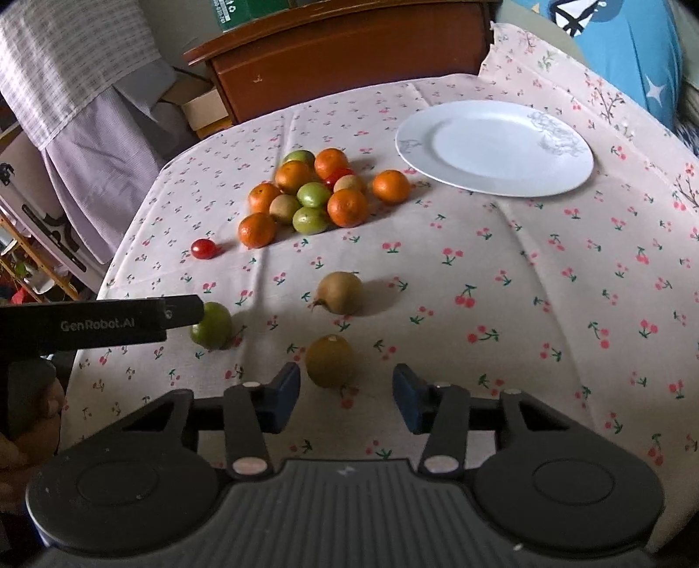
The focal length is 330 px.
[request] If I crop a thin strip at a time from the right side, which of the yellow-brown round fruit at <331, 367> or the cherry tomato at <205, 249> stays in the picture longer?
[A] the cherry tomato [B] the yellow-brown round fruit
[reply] A
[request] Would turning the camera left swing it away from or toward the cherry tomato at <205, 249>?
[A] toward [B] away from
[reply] A
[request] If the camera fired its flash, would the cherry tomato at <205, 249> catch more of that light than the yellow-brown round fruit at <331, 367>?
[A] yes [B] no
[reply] B
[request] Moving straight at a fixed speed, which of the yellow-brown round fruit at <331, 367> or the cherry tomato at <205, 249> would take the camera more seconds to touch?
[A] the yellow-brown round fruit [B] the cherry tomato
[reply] B
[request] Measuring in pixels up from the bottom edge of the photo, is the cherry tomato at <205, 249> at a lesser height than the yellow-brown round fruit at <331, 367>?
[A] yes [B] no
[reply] B
